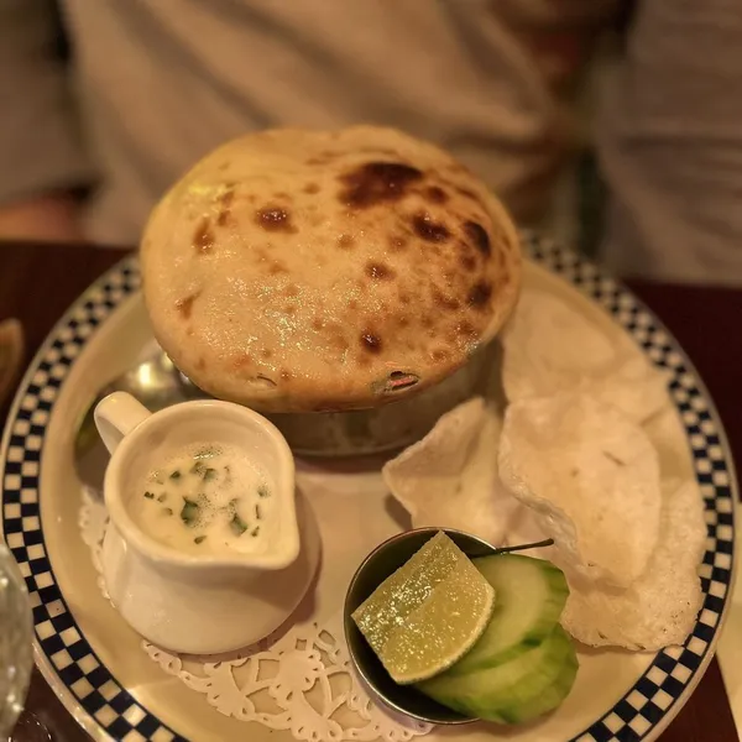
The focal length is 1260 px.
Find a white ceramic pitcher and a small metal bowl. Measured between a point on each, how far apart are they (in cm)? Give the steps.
White ceramic pitcher: pixel (199, 580), depth ≈ 40.3 cm
Small metal bowl: pixel (370, 583), depth ≈ 43.3 cm
Difference across the image ≈ 5.5 cm
Depth difference = 43.3 - 40.3 = 3.0 cm
Straight-line distance = sqrt(difference across the image^2 + depth difference^2) = sqrt(5.5^2 + 3.0^2) = 6.3 cm
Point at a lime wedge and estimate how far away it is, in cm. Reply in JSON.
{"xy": [427, 612], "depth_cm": 41.3}
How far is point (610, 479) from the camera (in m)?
0.475
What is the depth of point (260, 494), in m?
0.419
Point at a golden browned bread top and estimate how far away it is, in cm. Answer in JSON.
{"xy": [327, 267], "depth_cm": 45.1}
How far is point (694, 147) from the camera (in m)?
0.605
